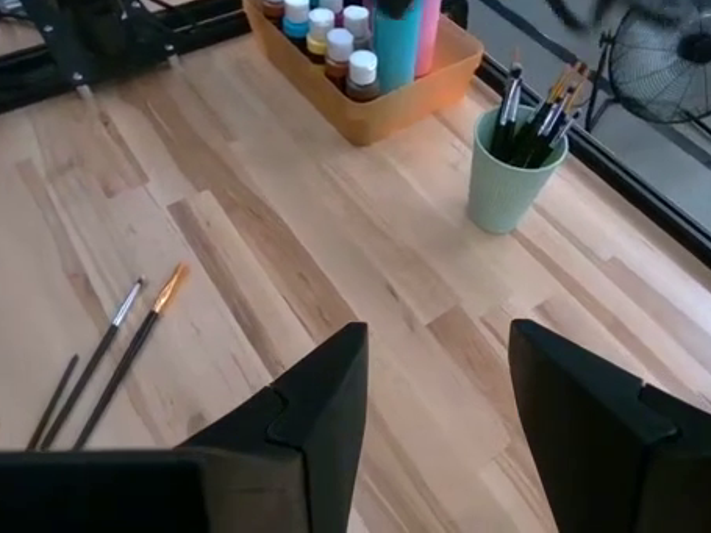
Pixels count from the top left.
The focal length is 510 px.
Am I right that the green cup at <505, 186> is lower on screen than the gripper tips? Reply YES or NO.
NO
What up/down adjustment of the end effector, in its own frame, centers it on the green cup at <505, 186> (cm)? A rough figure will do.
5 down
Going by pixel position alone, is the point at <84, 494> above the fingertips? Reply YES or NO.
NO
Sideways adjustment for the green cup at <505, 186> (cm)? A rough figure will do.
8 to the right
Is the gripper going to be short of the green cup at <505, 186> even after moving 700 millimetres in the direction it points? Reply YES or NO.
NO
